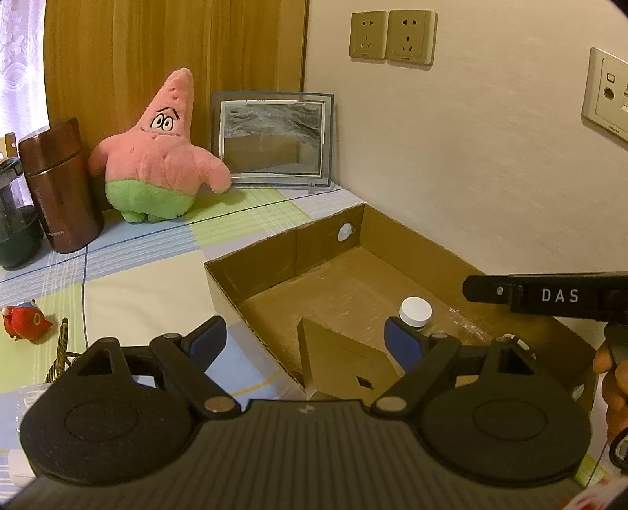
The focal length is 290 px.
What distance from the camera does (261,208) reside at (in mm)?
466

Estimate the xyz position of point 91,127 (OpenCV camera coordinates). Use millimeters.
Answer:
(-358, -204, 361)

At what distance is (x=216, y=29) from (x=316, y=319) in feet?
1.644

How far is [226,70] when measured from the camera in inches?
17.77

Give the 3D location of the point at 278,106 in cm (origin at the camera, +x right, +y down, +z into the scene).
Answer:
(-4.9, -25.2, 47.6)

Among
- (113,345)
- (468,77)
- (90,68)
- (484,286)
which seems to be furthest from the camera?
(90,68)

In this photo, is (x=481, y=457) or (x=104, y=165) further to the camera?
(x=104, y=165)

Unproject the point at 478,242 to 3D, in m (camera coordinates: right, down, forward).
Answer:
(0.231, -0.008, 0.344)

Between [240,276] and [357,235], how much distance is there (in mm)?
169

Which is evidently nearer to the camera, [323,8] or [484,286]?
[484,286]

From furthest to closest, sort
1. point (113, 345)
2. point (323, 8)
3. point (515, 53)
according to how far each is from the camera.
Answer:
1. point (323, 8)
2. point (515, 53)
3. point (113, 345)

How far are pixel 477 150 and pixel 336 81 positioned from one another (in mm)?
297

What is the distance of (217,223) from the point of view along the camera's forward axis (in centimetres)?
42.6

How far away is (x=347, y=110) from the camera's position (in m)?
0.480

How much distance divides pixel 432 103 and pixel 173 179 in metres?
0.376

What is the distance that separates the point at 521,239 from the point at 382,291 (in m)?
0.189

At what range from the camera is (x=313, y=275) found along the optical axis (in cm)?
33.7

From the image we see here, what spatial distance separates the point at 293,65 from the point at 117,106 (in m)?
0.350

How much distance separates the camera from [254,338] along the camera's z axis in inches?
7.79

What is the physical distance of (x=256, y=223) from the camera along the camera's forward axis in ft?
1.422

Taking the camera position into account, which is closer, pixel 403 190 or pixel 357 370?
pixel 357 370

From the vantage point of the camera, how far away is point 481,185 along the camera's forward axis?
318mm

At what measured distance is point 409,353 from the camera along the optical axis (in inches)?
4.28
